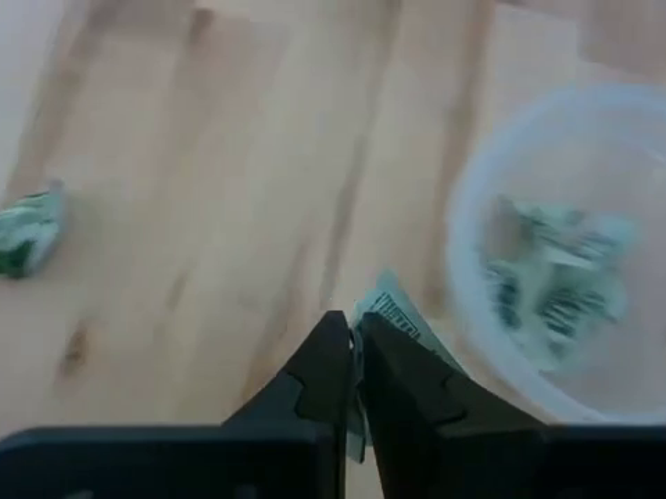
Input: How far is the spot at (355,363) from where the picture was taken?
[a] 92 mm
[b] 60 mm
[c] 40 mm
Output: [a] 92 mm
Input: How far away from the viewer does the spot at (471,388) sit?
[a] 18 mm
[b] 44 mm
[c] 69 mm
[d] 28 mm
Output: [c] 69 mm
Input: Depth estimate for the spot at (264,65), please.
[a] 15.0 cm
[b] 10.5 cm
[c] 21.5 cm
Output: [c] 21.5 cm
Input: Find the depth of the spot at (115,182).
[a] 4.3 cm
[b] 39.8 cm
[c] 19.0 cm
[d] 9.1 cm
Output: [c] 19.0 cm
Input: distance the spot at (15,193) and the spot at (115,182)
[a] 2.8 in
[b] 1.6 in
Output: [b] 1.6 in
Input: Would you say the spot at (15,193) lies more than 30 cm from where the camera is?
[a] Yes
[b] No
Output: [b] No
